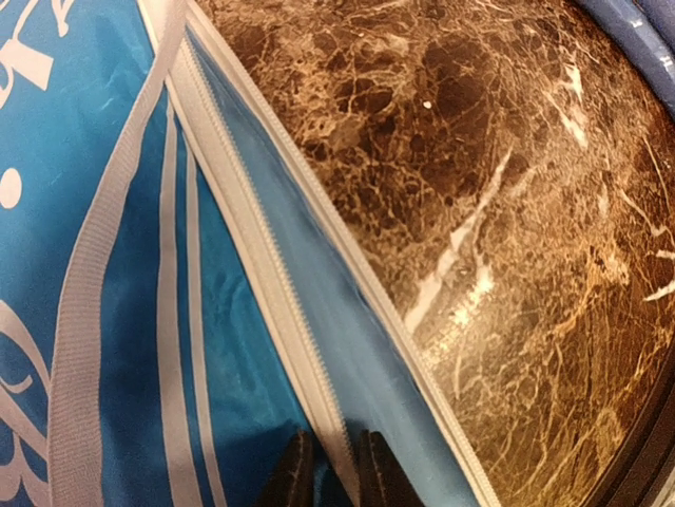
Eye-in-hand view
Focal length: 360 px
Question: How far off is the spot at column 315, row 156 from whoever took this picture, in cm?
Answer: 10.7

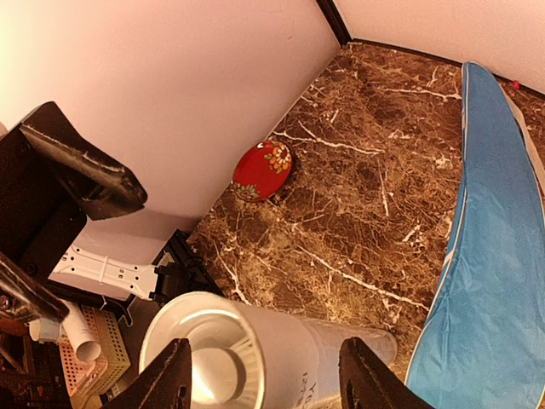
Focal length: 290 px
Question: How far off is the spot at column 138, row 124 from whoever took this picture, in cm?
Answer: 55.6

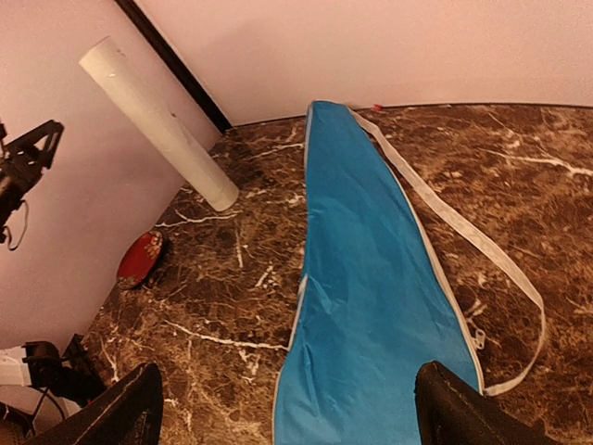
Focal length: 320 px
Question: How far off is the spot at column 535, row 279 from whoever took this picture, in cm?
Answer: 26.0

